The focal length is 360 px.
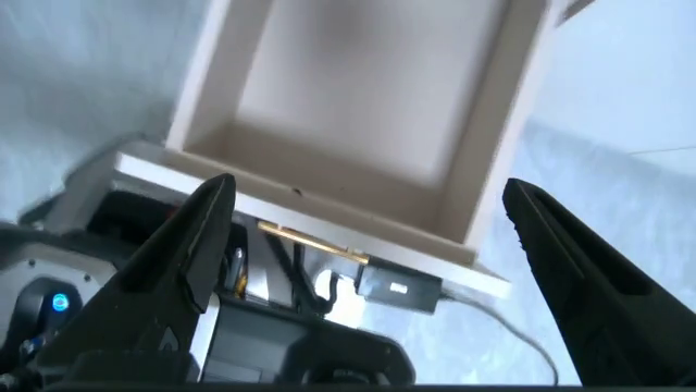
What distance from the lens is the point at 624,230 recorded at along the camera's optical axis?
0.98 metres

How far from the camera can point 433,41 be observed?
53.5 centimetres

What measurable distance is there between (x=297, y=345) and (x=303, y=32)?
0.44m

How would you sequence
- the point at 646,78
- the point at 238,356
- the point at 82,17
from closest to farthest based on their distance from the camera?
the point at 238,356 → the point at 646,78 → the point at 82,17

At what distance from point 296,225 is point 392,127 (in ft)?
0.89

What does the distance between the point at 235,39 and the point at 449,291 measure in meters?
0.78

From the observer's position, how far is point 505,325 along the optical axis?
94.3 cm

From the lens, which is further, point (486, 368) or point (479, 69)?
point (486, 368)

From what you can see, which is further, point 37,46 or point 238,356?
point 37,46

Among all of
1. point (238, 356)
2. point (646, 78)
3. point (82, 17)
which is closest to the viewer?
point (238, 356)

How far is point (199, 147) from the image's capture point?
0.44 m

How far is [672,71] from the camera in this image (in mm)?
441

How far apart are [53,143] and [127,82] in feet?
0.78

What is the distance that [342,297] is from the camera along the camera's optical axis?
2.928 feet

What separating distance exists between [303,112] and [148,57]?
0.56 metres

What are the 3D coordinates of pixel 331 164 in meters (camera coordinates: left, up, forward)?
(0.024, 0.049, 0.550)

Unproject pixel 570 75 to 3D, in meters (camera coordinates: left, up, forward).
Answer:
(-0.337, 0.183, 0.534)

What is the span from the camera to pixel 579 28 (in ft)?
1.36

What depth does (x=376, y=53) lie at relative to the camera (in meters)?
0.55

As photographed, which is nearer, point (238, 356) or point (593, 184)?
point (238, 356)

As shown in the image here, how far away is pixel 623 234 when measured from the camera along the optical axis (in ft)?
3.21

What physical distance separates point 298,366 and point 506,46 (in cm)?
46.8

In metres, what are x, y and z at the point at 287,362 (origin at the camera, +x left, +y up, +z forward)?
(0.058, -0.162, 0.349)
